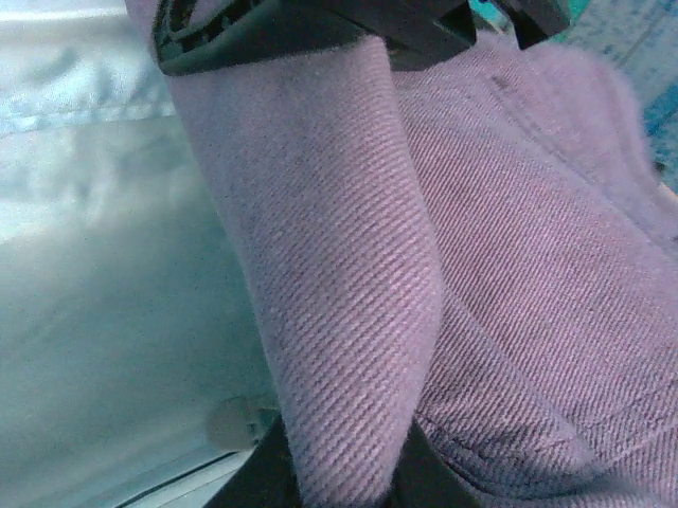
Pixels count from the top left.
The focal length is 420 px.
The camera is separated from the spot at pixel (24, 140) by 22 cm.
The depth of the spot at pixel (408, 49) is 10 cm.
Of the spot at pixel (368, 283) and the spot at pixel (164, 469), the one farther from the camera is the spot at pixel (164, 469).
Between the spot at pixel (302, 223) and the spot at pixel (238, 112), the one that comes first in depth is the spot at pixel (302, 223).
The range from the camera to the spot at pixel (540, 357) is 12 cm.
